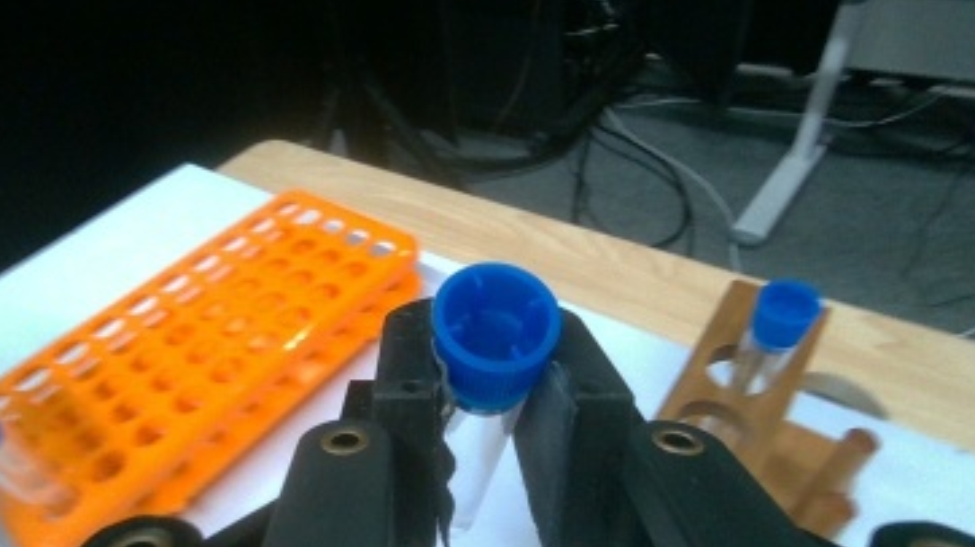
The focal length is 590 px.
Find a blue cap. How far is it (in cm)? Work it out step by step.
Position in the image: (787, 311)
Edge pixels: (786, 281), (786, 348)
Size in the image = 348 - 281 = 67 px
Actual size ~ 2.0 cm
Depth = focal length * actual size / size in the image = 590 * 2.0 / 67 = 17.6 cm
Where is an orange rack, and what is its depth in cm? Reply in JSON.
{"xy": [136, 408], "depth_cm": 29.0}
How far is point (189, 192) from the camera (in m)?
0.529
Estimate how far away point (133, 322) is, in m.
0.328
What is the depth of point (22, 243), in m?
1.000
